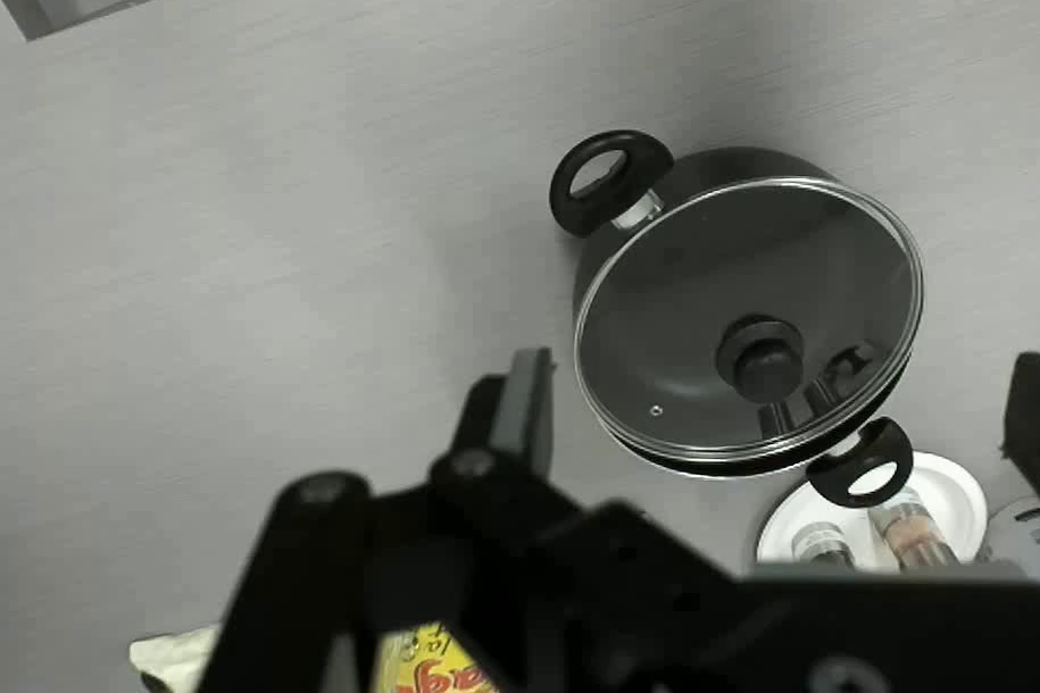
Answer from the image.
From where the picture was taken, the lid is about 57 centimetres away.
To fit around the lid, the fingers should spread 23 centimetres.
